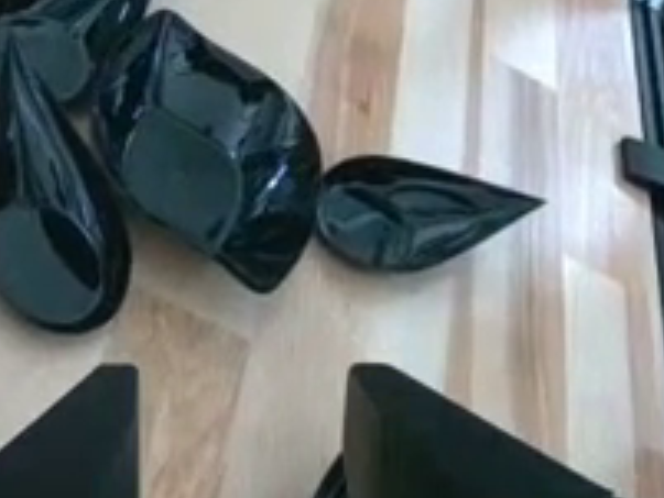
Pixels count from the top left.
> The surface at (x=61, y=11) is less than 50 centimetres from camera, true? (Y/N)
Y
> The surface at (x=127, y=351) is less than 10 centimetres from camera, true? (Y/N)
N
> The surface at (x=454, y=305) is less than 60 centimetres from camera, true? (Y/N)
Y
